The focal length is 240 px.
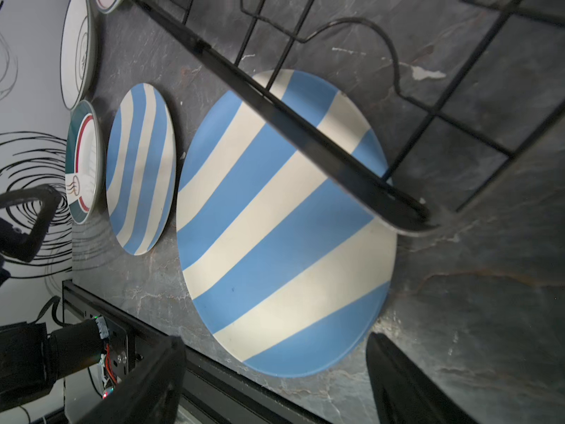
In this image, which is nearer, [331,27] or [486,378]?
[486,378]

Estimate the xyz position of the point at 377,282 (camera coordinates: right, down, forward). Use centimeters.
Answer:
(5.2, 3.6, 13.1)

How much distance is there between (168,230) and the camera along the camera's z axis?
26.9 centimetres

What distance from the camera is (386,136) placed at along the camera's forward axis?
0.13 m

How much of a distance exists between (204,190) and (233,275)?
8.1cm

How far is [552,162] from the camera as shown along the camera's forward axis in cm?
9.5

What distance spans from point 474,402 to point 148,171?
0.34m

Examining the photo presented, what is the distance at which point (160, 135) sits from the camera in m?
0.28

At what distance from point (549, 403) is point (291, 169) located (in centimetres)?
15.5

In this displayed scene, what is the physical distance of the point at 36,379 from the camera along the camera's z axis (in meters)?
0.28

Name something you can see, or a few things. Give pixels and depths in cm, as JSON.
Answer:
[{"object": "blue-and-cream striped plate", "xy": [284, 239], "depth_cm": 17.2}]

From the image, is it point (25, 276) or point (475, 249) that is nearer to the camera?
point (475, 249)

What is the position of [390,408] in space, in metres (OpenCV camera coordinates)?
(0.036, 0.062, 0.081)

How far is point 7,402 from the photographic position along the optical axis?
0.26 m

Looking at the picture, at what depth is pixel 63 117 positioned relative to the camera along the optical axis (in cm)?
57.1

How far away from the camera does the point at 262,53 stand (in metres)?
0.18

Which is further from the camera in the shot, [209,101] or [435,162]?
[209,101]

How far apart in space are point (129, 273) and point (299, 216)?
297 millimetres
